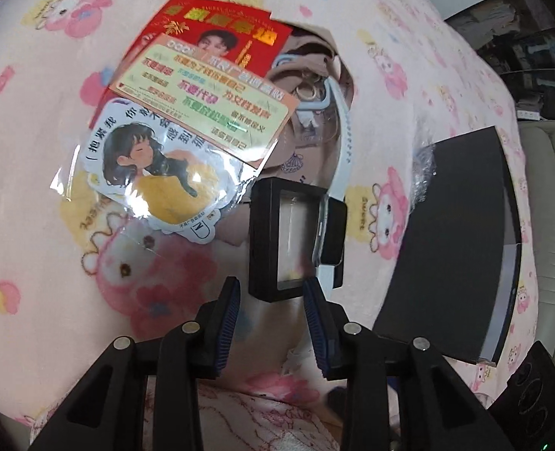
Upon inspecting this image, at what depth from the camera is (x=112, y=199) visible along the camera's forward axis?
0.101 meters

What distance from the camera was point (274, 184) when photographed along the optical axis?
0.126m

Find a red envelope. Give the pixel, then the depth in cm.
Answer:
(215, 37), 11.5 cm

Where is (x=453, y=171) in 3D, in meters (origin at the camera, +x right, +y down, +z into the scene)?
(0.188, -0.057, 0.192)

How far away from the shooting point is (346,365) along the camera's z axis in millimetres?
67

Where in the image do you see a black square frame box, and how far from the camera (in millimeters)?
[291, 239], 150 millimeters

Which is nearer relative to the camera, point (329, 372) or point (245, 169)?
point (329, 372)

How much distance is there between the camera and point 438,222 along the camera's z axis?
0.618ft

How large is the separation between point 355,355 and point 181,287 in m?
0.094

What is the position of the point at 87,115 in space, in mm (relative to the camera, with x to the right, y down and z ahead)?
(-110, -64, 90)

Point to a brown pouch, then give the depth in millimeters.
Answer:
(310,102), 152 millimeters

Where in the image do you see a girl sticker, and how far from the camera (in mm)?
(150, 167), 108 mm

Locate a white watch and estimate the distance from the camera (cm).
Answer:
(331, 235), 14.3 cm

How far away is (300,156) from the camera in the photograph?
155 mm

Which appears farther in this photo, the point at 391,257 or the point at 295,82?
the point at 391,257

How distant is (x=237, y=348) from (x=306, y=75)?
0.191 meters

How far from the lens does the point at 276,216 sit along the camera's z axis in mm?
126

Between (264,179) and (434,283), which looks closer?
(264,179)

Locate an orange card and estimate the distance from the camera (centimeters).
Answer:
(203, 94), 11.3 centimeters

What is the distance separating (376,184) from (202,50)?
170 millimetres

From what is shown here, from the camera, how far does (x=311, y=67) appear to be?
0.465ft

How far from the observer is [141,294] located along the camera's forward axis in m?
0.106

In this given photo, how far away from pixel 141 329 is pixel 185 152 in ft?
0.331
